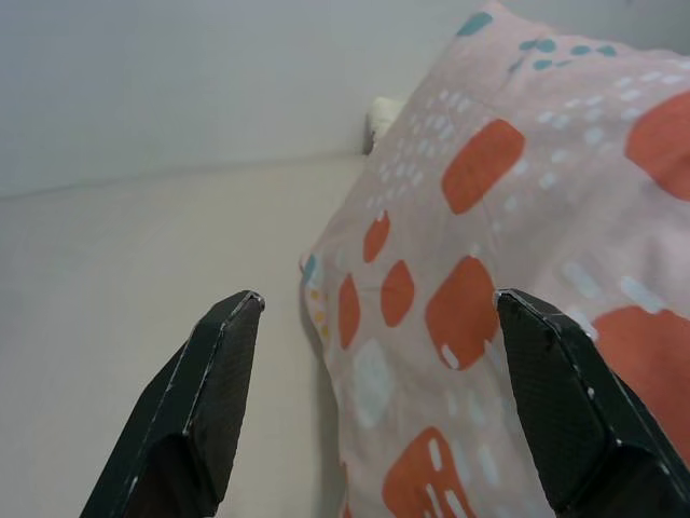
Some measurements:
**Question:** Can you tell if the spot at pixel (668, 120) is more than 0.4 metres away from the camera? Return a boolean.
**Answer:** False

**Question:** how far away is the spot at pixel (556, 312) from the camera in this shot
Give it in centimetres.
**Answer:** Roughly 9.3 centimetres.

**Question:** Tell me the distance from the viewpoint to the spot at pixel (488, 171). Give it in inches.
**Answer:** The spot at pixel (488, 171) sits about 9.6 inches away.

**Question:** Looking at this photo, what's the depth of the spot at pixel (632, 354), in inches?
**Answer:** It's roughly 5.9 inches from the lens.

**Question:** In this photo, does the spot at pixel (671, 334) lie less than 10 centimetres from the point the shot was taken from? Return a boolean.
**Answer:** False

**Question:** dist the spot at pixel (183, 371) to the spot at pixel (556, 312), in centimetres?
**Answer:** Close to 7.5 centimetres.

